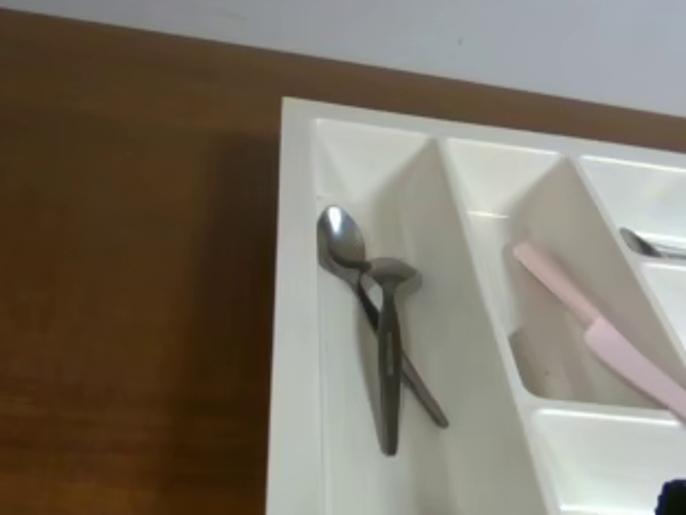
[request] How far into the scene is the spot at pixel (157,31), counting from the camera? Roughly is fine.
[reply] roughly 60 cm
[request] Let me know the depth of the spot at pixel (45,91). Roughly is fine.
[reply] roughly 49 cm
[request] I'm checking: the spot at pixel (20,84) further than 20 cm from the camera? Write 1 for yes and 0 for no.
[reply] 1
